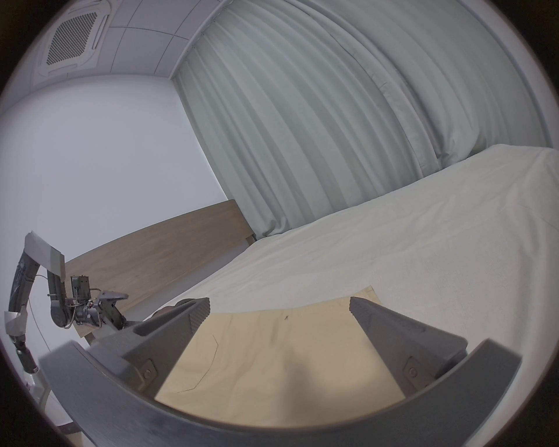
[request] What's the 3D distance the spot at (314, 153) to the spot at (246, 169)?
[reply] About 59.6 cm
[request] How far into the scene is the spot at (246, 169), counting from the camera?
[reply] About 122.3 cm
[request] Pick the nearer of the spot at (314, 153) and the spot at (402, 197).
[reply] The spot at (402, 197)
